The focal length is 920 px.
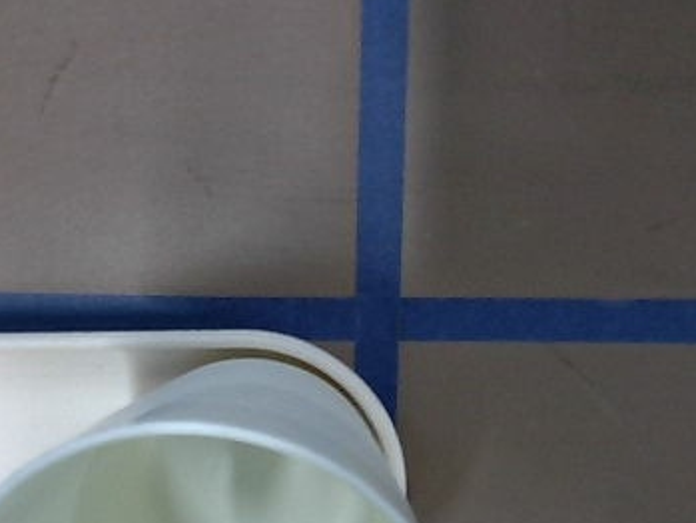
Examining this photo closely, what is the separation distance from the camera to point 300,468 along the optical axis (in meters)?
0.21

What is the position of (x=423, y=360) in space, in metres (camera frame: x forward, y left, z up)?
(0.206, -0.017, -0.022)

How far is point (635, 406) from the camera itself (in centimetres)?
20.7

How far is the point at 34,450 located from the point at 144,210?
61 millimetres

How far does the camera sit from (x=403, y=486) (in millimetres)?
203

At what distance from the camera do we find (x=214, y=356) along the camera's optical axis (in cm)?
20.4

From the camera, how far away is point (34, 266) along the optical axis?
20.4 centimetres

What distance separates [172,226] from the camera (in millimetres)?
203

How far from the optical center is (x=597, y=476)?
0.21 m

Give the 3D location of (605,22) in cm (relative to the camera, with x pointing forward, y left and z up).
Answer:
(19.7, -5.3, 4.9)

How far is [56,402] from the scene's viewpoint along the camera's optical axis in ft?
0.68

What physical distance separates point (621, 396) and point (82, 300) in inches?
4.82

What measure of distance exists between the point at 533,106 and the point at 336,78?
4.2cm

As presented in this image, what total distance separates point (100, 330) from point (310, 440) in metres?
0.09

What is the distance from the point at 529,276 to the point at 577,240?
0.042 feet

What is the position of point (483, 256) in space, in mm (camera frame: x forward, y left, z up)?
(203, -30, 1)

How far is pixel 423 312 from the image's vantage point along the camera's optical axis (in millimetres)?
205

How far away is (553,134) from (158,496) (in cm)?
11.9
